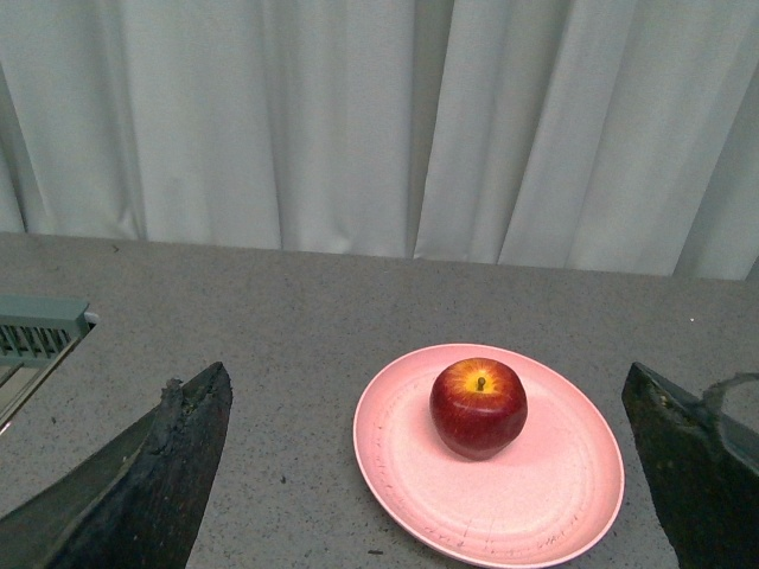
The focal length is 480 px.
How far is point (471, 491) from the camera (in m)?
0.38
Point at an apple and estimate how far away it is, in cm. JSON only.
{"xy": [478, 397], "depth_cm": 37.5}
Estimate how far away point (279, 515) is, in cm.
35.9
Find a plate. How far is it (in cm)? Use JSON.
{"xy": [534, 506], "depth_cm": 37.2}
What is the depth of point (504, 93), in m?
0.58
